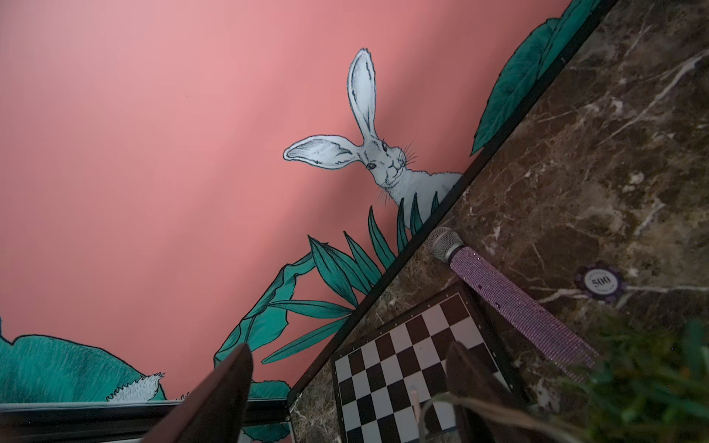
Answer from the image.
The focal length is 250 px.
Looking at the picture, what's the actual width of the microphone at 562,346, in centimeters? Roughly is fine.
roughly 4 cm
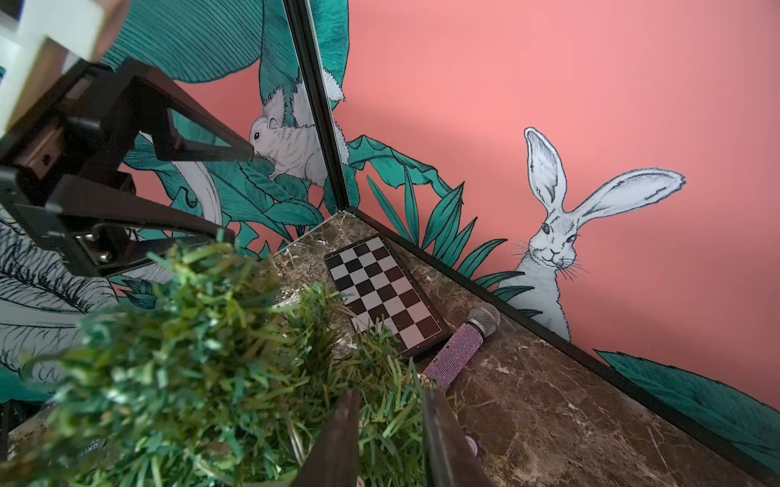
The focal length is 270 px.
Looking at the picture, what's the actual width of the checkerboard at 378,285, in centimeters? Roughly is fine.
roughly 14 cm
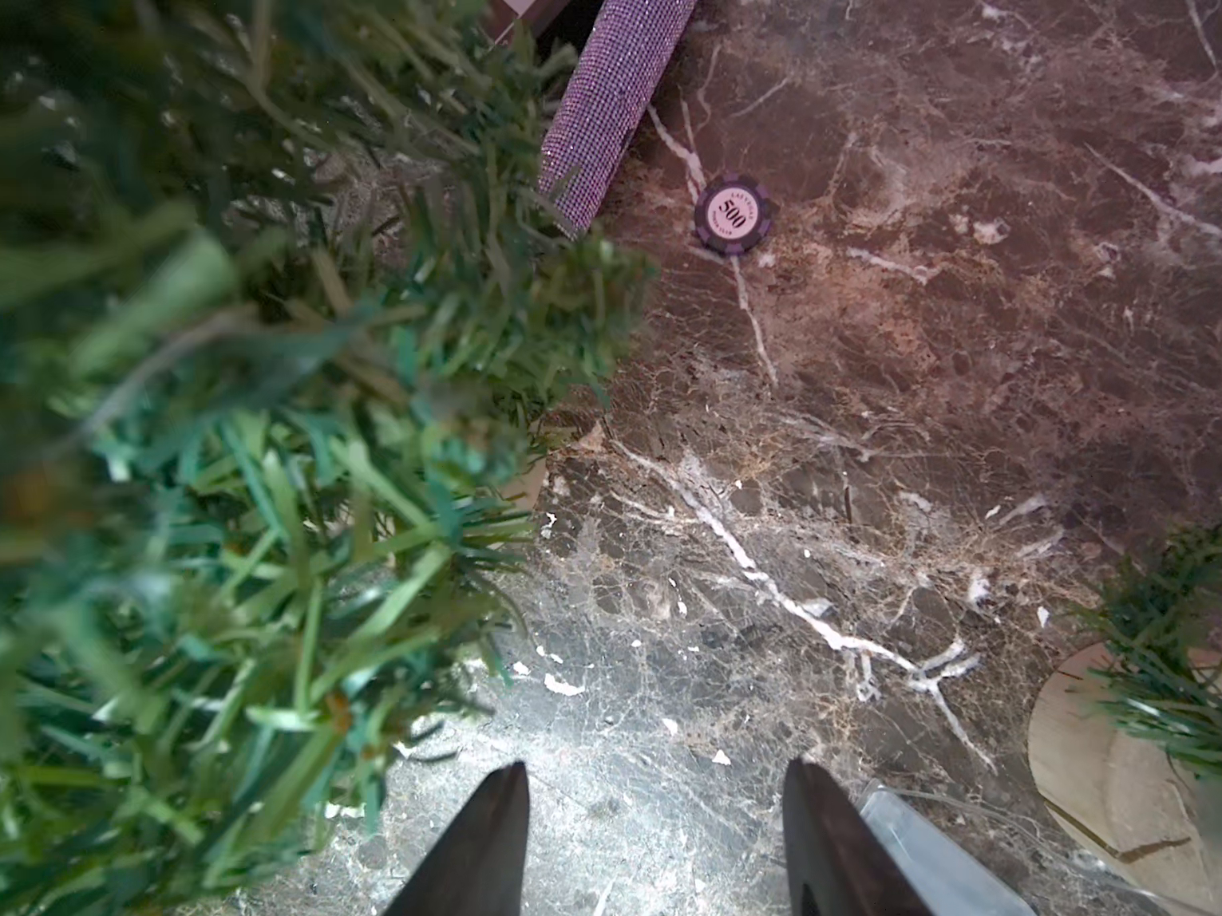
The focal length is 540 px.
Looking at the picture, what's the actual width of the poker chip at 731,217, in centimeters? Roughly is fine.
roughly 4 cm
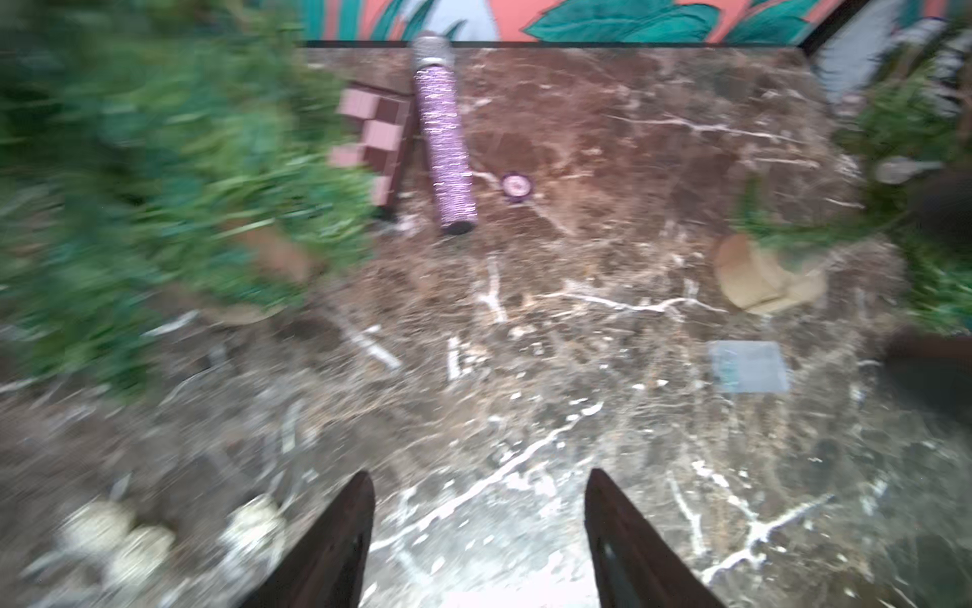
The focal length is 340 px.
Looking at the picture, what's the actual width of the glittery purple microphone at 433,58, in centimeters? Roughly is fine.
roughly 4 cm
